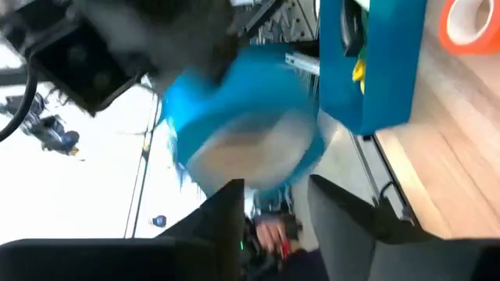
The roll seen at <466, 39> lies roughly 23.0 centimetres from the fingertips.
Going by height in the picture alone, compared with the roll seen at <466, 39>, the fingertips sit lower.
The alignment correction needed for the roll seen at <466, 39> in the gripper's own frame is 17.4 centimetres right and 6.3 centimetres up.
